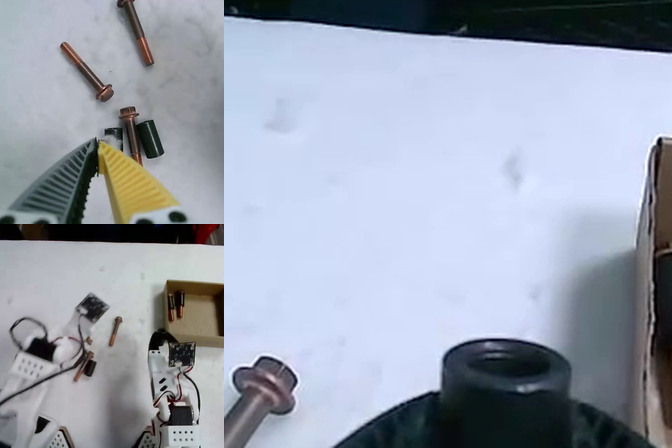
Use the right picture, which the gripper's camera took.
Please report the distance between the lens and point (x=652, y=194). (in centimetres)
26.8 centimetres
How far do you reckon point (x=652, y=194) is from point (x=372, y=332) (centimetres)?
10.8 centimetres
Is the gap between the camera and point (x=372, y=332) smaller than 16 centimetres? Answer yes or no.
no
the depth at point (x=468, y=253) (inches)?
12.4 inches
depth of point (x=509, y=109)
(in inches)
16.0 inches
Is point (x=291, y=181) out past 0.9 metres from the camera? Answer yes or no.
no
